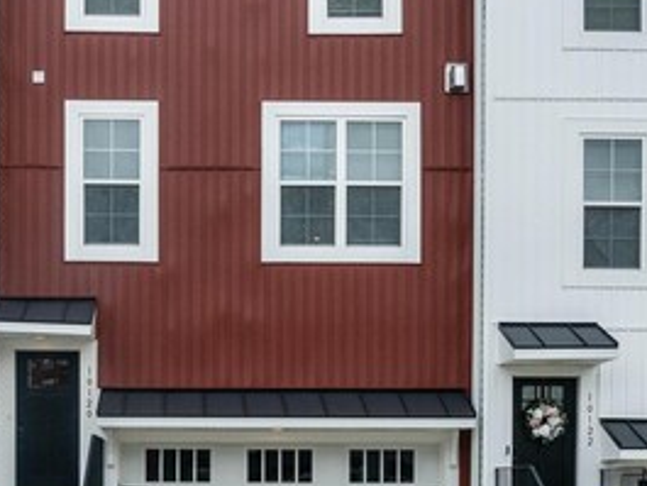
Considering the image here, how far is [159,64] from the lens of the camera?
19.1 metres

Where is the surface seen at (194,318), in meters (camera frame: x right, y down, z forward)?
(-1.65, 0.96, 19.09)

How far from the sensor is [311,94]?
19267 mm

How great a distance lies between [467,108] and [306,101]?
6.84ft

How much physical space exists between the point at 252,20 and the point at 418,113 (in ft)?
8.06

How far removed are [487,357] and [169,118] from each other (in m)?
5.01

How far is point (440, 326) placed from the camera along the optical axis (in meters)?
19.3

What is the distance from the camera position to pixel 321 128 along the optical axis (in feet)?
63.4

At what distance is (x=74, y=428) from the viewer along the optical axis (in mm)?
18853

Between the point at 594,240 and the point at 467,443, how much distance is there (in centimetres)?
302

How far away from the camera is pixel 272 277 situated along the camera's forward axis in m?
19.2

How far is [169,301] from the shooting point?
19.1 meters

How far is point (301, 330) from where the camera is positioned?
19237 millimetres

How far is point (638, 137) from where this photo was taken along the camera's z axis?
19112 millimetres

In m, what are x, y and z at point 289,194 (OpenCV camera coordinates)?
(-0.44, -0.63, 19.28)

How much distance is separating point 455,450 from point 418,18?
5.55 metres

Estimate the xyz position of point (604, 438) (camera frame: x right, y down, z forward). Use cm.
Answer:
(344, 239, 1875)

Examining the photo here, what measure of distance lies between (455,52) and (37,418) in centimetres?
710
